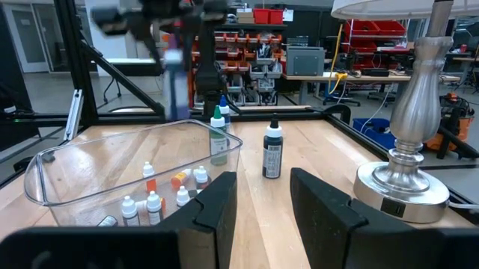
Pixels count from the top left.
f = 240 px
Edge to edge, how wide is the small bottle at 273,137 (millimeters)? Format: JSON -> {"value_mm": 32}
Whats the length of the small bottle at 273,137
(in millimeters) Format: JSON -> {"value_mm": 115}
The small bottle at 273,137 is how far from the camera (millimeters)? Format: JSON -> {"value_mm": 413}
